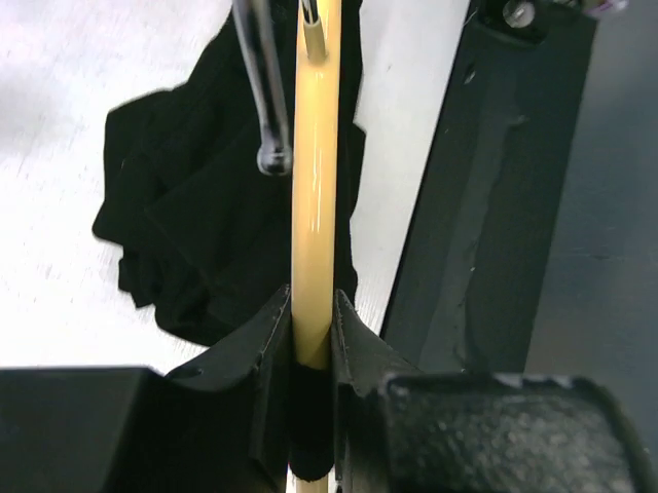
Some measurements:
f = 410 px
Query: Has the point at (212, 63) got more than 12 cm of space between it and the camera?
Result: Yes.
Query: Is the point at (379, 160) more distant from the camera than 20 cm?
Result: Yes.
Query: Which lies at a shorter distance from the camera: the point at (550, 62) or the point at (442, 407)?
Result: Depth-wise, of the point at (550, 62) and the point at (442, 407), the nearer is the point at (442, 407).
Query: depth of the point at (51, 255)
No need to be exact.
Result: From the lens, the point at (51, 255) is about 31 cm away.
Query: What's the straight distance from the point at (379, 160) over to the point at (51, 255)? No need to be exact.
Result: The distance of the point at (379, 160) from the point at (51, 255) is about 28 cm.
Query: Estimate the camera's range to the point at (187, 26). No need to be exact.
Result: The estimated depth of the point at (187, 26) from the camera is 35 cm.
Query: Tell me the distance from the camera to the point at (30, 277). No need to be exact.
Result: The range from the camera to the point at (30, 277) is 31 cm.
